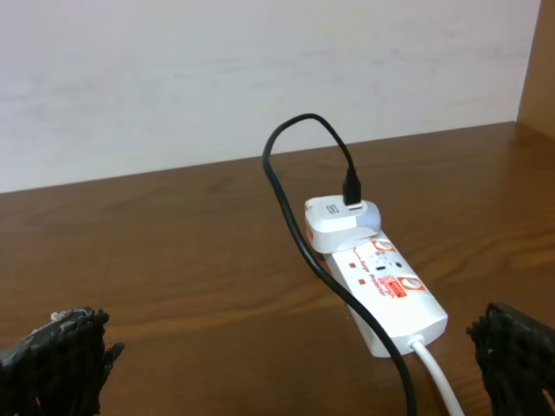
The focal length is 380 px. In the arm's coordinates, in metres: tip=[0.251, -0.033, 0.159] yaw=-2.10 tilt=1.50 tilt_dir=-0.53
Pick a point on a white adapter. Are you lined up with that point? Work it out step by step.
White adapter: at (338, 217)
Where the gripper would land if lowered straight down: below the image
Gap right in the image ≈ 0.042 m
Gap up in the image ≈ 0.227 m
Image right, in the arm's axes = (cos(yaw), sin(yaw)) = (cos(-2.10), sin(-2.10)) = (-0.505, -0.863)
Image up, in the arm's axes = (-sin(yaw), cos(yaw)) = (0.863, -0.505)
Move = gap right * image right + gap up * image up = 0.042 * (-0.505, -0.863) + 0.227 * (0.863, -0.505) = (0.175, -0.151) m
New position = tip + move = (0.251, -0.033) + (0.175, -0.151) = (0.426, -0.184) m
Length of the move = sqrt(0.175^2 + (-0.151)^2) = 0.231 m
Lined up (within 0.02 m)? 0.231 >= 0.02, so no
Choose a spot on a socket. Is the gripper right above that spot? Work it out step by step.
Socket: at (384, 283)
Where the gripper would land if lowered straight down: below the image
Gap right in the image ≈ 0.073 m
Gap up in the image ≈ 0.176 m
Image right, in the arm's axes = (cos(yaw), sin(yaw)) = (cos(-2.10), sin(-2.10)) = (-0.505, -0.863)
Image up, in the arm's axes = (-sin(yaw), cos(yaw)) = (0.863, -0.505)
Move = gap right * image right + gap up * image up = 0.073 * (-0.505, -0.863) + 0.176 * (0.863, -0.505) = (0.115, -0.152) m
New position = tip + move = (0.251, -0.033) + (0.115, -0.152) = (0.366, -0.185) m
Length of the move = sqrt(0.115^2 + (-0.152)^2) = 0.191 m
Lined up (within 0.02 m)? 0.191 >= 0.02, so no
